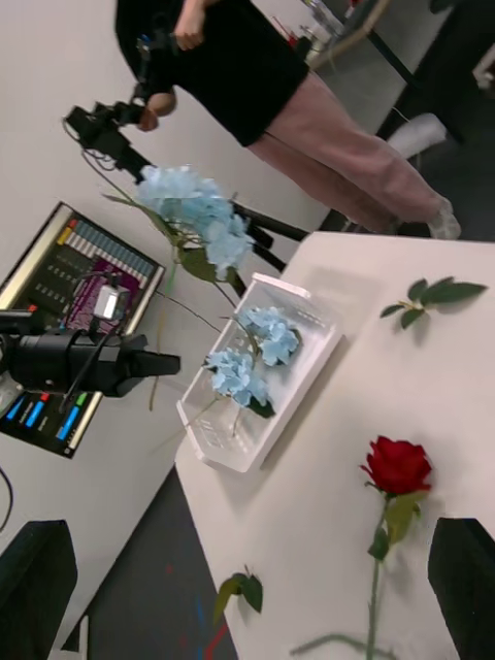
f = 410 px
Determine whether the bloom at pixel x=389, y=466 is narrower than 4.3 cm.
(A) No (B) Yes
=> A
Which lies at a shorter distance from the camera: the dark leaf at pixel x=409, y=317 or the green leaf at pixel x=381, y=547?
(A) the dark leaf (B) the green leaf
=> B
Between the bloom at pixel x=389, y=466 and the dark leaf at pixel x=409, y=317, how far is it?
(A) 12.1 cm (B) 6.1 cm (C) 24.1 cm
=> C
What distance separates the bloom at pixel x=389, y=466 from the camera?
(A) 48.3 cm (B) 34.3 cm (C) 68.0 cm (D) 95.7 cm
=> A
